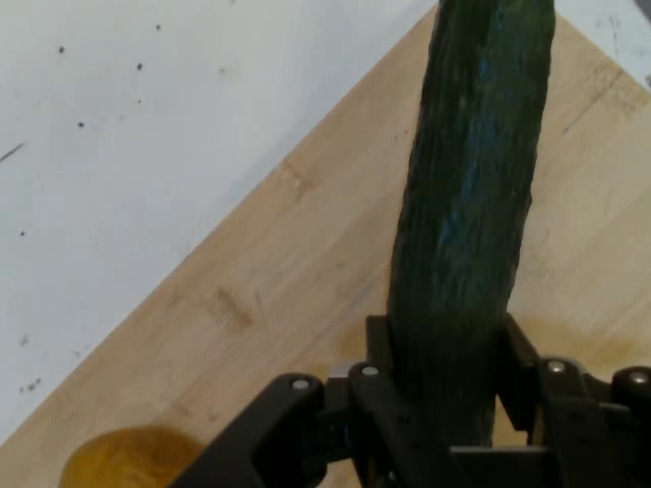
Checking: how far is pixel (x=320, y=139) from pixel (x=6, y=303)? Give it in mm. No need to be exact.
191 millimetres

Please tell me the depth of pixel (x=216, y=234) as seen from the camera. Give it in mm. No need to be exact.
279 millimetres

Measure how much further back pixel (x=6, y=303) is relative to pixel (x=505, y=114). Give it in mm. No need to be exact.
174 millimetres

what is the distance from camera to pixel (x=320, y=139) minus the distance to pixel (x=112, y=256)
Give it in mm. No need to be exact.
-43 millimetres

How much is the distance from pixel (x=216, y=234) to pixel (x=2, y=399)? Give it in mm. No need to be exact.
152 millimetres

